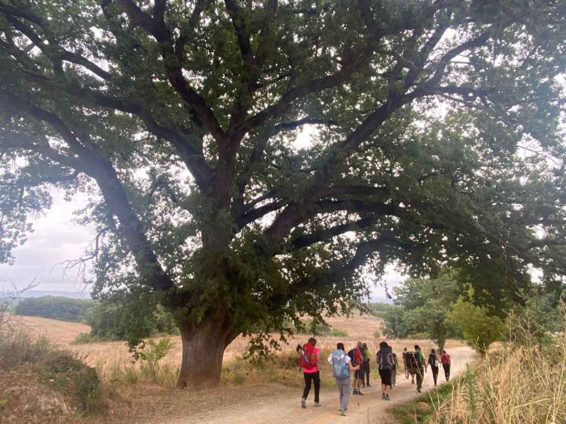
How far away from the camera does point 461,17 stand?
30.7 feet

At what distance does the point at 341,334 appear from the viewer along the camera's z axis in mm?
60281

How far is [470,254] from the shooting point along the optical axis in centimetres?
1344

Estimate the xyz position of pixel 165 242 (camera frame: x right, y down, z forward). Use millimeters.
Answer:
(-3450, 901, 11250)

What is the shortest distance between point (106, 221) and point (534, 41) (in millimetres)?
12970

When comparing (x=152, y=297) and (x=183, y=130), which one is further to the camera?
(x=183, y=130)

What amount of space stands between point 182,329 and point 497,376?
963 cm

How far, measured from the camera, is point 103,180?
37.0ft

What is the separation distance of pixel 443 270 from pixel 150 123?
13049 mm

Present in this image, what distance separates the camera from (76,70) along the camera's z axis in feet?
36.6

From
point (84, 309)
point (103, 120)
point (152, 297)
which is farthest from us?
point (84, 309)

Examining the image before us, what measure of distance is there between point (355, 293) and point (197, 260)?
727 centimetres

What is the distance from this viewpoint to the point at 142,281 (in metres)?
10.9

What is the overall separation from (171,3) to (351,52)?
265 inches

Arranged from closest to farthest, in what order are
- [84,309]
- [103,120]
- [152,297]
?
1. [152,297]
2. [103,120]
3. [84,309]

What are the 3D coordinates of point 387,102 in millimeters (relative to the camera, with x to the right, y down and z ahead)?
(3198, -3351, 11758)

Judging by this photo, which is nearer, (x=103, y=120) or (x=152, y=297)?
(x=152, y=297)

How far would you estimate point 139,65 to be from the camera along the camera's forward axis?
34.0 ft

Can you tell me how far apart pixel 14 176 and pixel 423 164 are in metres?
13.2

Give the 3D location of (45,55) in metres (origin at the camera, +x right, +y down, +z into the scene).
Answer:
(-6.76, -4.47, 10.91)

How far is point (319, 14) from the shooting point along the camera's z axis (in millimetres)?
10891

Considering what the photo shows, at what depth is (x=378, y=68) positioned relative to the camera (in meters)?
13.5
